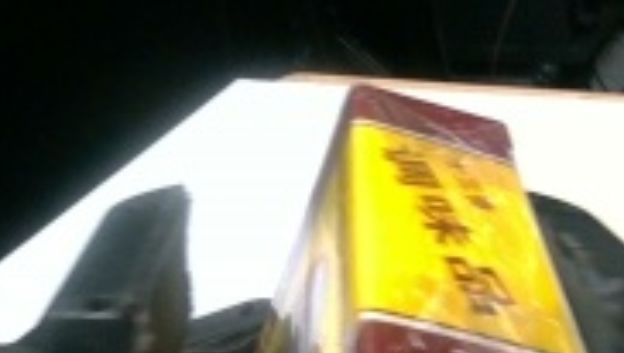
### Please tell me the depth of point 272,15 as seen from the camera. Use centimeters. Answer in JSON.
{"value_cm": 166.4}

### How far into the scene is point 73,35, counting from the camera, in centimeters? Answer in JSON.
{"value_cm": 128.1}

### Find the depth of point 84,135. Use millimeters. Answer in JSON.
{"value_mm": 1318}

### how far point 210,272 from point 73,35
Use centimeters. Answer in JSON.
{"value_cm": 92.1}

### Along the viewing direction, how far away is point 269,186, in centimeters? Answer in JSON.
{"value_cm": 55.6}

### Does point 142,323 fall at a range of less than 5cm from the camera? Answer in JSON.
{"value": false}

